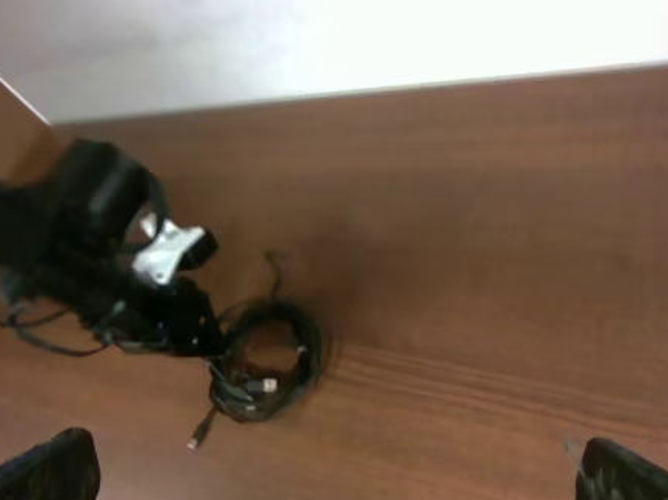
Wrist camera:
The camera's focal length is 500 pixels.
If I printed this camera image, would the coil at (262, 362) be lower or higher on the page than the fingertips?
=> higher
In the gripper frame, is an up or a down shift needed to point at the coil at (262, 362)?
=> down
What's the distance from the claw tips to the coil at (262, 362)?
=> 441 mm
